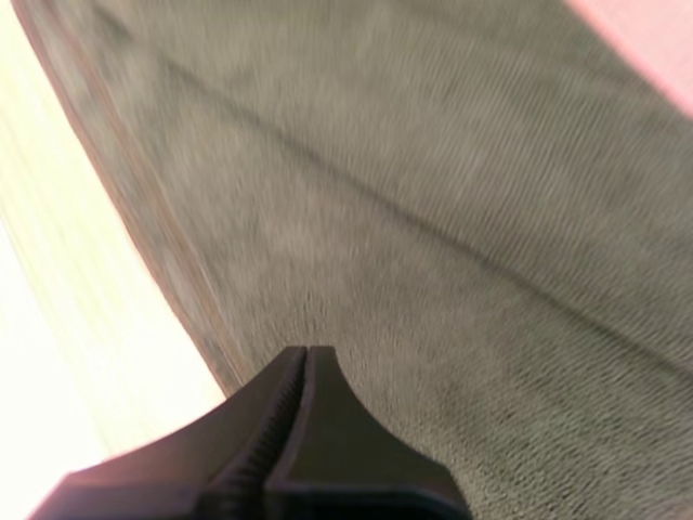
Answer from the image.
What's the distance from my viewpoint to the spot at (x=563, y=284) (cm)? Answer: Estimated at 17.4 centimeters.
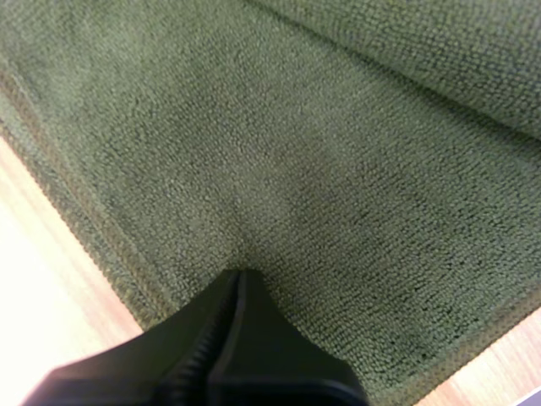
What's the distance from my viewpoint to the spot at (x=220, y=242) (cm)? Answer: Estimated at 16.7 centimeters.
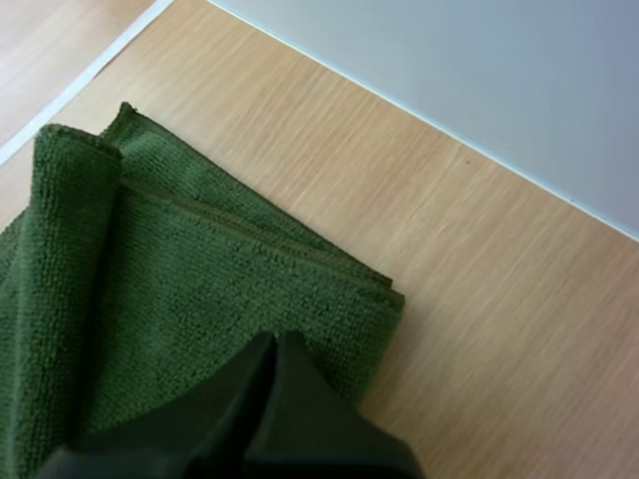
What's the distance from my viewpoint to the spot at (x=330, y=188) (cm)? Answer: Estimated at 16.6 centimeters.
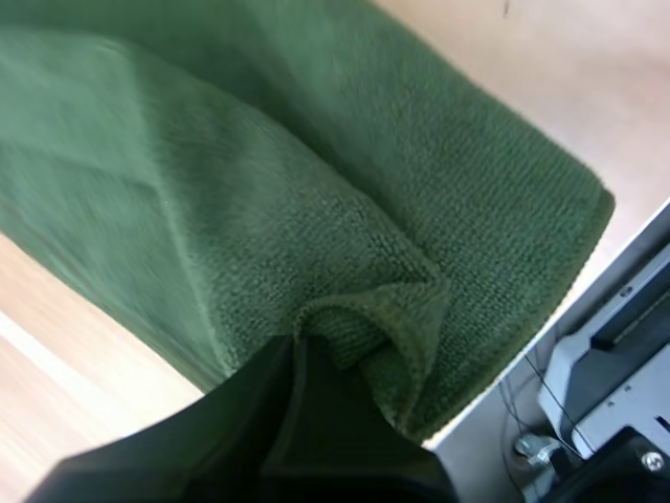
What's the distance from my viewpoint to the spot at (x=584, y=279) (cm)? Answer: Estimated at 17.8 centimeters.
